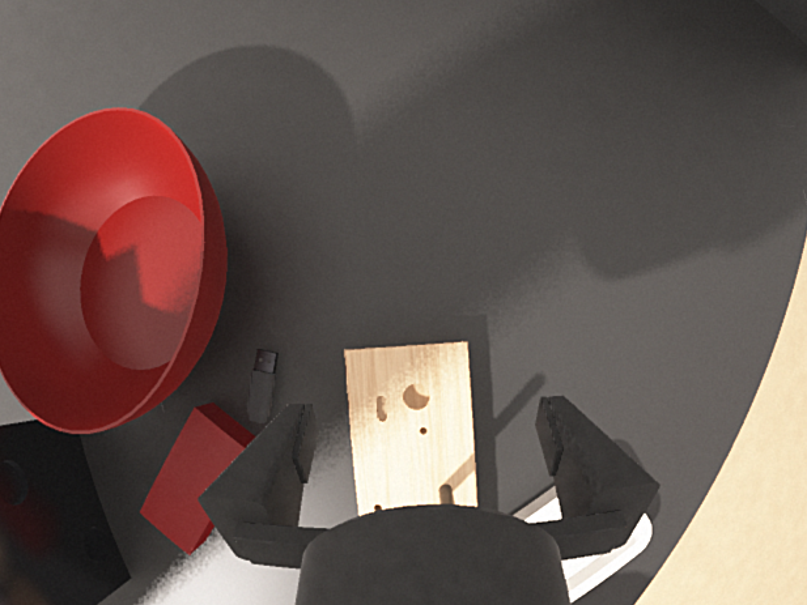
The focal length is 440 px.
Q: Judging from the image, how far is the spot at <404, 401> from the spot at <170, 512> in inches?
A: 6.3 in.
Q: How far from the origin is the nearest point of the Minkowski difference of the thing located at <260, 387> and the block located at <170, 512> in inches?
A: 0.3 in.
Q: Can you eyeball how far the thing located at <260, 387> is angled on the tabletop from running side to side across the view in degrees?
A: 79 degrees.
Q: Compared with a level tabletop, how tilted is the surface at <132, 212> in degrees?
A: 0 degrees.
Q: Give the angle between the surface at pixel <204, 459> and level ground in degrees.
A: 0 degrees.
